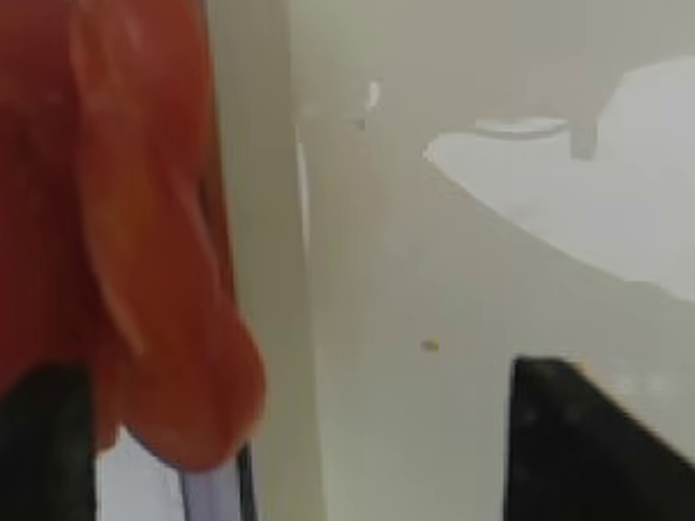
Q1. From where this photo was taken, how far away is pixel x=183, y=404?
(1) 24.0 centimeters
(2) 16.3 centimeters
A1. (2)

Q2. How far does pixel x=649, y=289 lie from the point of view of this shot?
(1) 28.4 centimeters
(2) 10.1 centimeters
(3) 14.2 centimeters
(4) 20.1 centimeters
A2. (4)

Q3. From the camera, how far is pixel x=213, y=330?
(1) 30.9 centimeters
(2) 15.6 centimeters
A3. (2)

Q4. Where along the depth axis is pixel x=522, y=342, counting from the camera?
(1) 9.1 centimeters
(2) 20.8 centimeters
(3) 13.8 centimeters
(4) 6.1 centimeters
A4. (2)

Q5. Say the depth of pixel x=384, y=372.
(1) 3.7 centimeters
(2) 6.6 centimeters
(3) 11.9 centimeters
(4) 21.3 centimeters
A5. (4)

